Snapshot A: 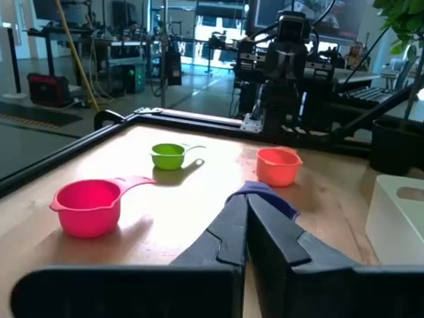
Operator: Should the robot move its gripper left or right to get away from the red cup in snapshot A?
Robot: Right
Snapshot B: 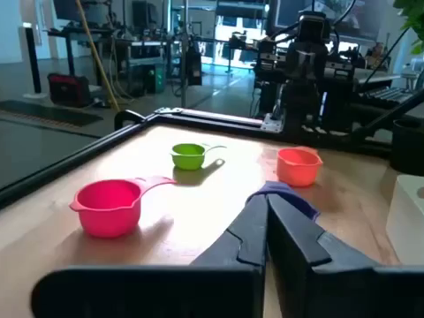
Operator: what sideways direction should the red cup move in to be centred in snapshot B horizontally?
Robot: Left
